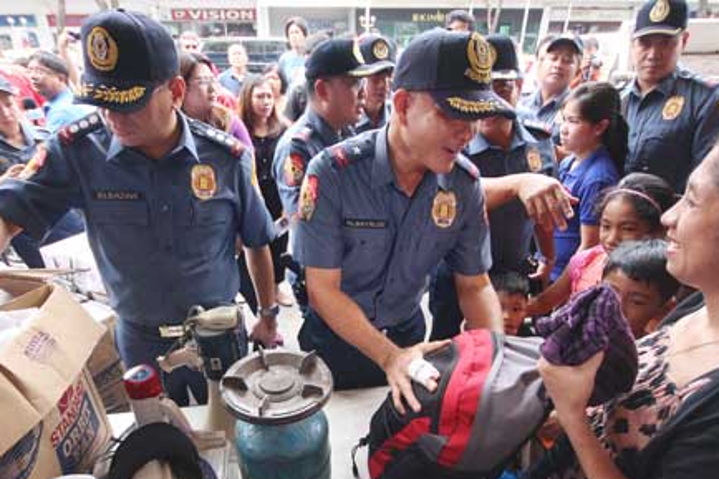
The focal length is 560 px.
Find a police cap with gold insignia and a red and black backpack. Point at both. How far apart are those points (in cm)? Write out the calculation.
Police cap with gold insignia: pixel (453, 73), depth ≈ 121.9 cm
Red and black backpack: pixel (456, 431), depth ≈ 95.4 cm
Offset across the image ≈ 71.1 cm
Depth offset = 121.9 - 95.4 = 26.5 cm
Distance = sqrt(offset across the image^2 + depth offset^2) = sqrt(71.1^2 + 26.5^2) = 75.9 cm
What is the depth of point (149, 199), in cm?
148.1
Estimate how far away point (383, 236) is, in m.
1.49
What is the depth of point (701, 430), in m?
0.83
